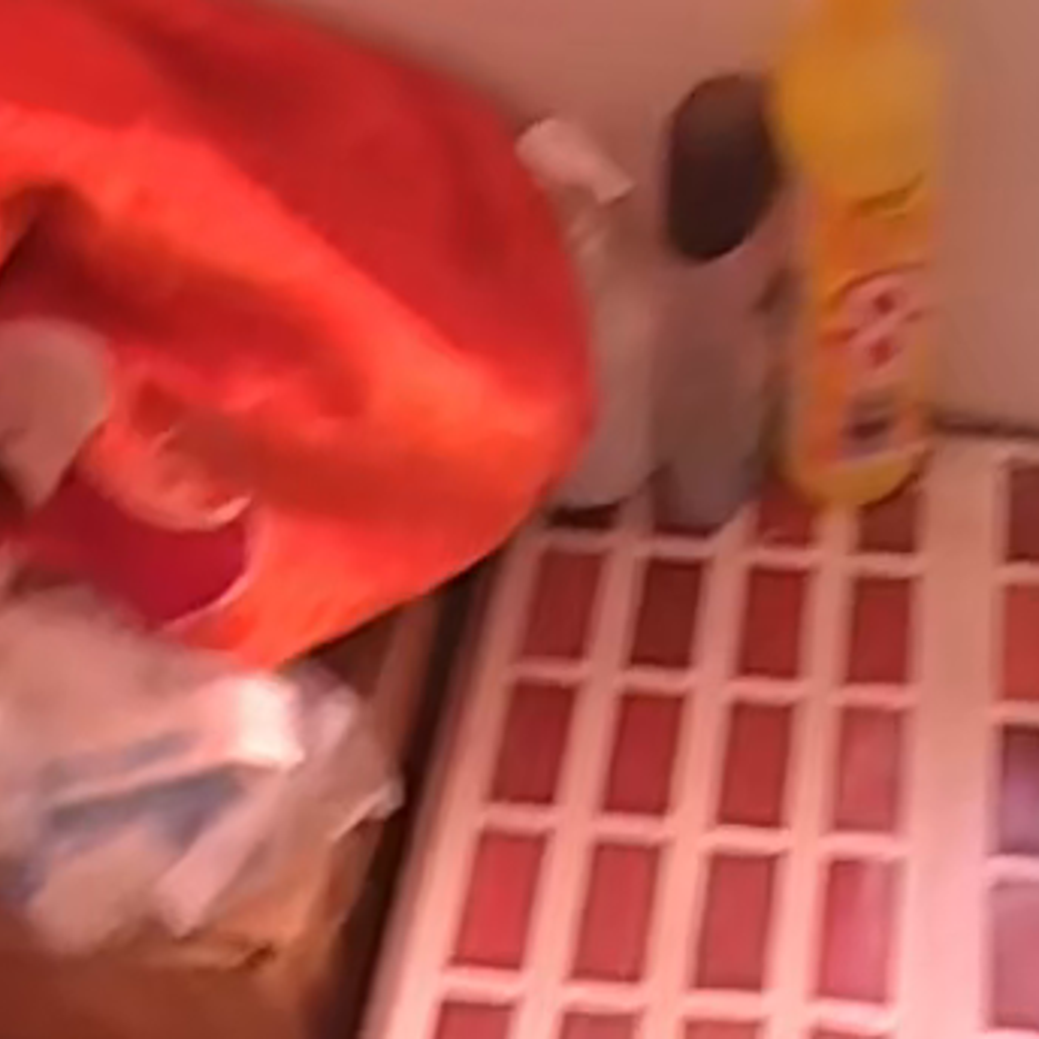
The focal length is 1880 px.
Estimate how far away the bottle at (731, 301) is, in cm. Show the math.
Edges: (728, 71), (717, 527)
Physical size ≈ 16.2 cm
Size in the image = √((728 - 717)² + (527 - 71)²) = 456 px
Distance = focal length · physical size / size in the image = 1880 · 16.2 / 456 = 66.8 cm
